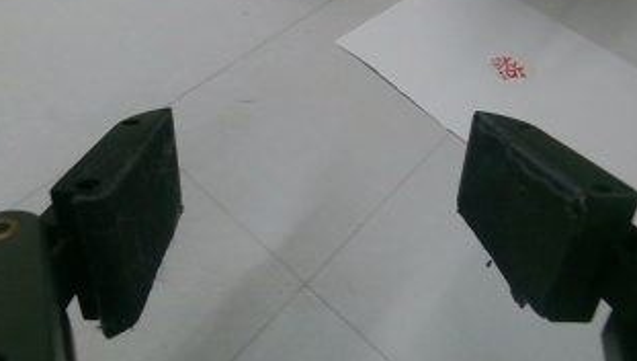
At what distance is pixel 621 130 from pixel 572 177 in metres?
0.157

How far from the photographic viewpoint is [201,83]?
19.1 centimetres

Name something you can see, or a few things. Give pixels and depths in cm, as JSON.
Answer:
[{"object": "paper", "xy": [533, 91], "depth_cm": 21.2}]

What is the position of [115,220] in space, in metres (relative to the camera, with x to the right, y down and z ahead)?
(-0.034, 0.007, 0.073)

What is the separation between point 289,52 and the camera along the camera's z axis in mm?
207

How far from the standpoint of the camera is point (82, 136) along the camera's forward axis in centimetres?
16.8

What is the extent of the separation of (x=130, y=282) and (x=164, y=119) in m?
0.039

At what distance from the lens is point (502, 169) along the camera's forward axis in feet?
0.308

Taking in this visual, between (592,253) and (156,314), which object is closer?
(592,253)

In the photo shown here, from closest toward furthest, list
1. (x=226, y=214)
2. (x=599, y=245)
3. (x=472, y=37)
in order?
(x=599, y=245) < (x=226, y=214) < (x=472, y=37)

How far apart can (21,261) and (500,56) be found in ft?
0.724

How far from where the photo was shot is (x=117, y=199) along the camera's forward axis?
74mm

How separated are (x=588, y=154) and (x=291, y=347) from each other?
5.88 inches

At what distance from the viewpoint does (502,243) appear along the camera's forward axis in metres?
0.094

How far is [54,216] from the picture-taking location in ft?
0.243

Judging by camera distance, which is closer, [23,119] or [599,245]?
[599,245]

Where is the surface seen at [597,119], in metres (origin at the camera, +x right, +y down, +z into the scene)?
(0.125, -0.027, 0.207)

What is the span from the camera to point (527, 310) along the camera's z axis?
0.153 metres
